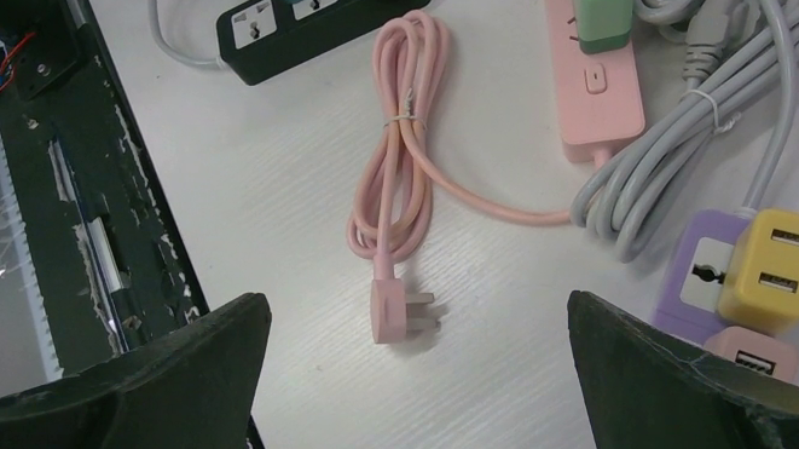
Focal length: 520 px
1. Would moving right or moving left take the gripper toward the teal plug at (609, 38)?
right
2. Which horizontal direction in the frame leads the matte black plastic power strip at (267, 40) to the yellow plug at (780, 253)?
right
3. Is 0.73 inches forward too short, in the sense that the gripper's fingertips would stop short of the yellow plug at (780, 253)? True or false?
true
4. In terms of distance from the camera, is the yellow plug at (780, 253) closer or farther than the matte black plastic power strip?
closer
5. The matte black plastic power strip doesn't move. Which direction in the frame, up or down, does the yellow plug at (780, 253) have to travel to reach it?
up
6. Take the yellow plug at (780, 253) as the reference point: in the frame, is the teal plug at (609, 38) up or down from it?
up
